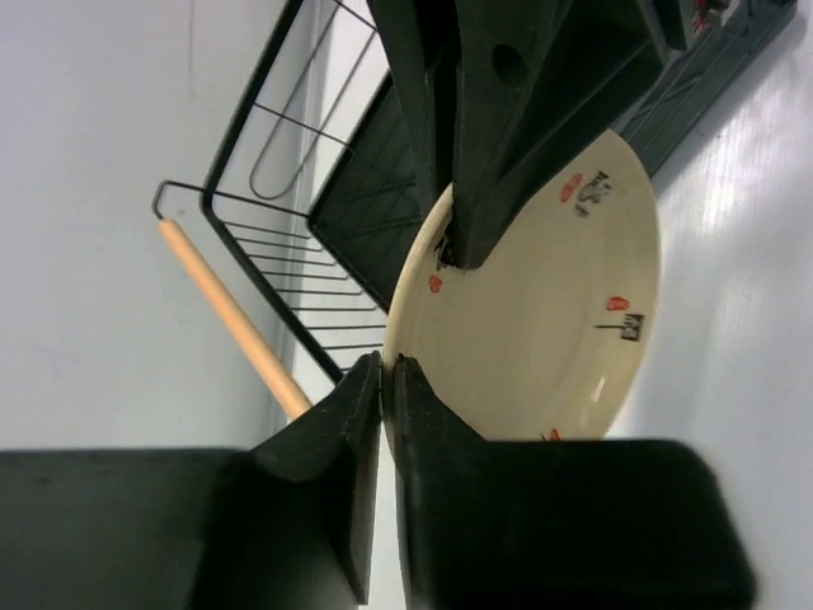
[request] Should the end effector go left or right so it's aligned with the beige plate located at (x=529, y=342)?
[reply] right
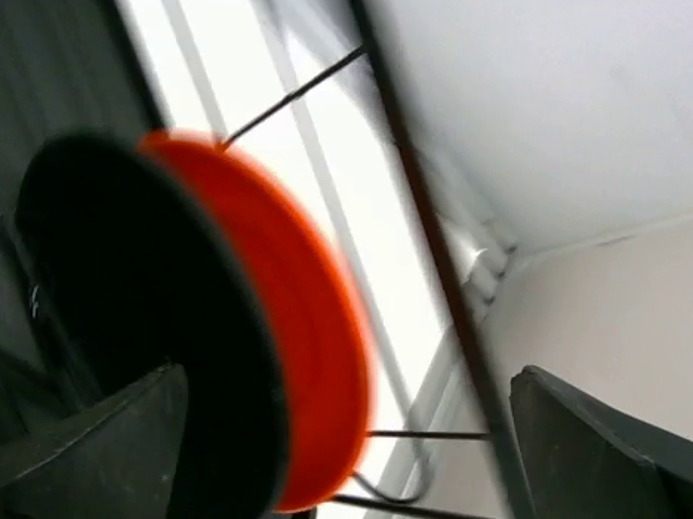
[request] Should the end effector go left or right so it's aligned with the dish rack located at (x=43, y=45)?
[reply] left
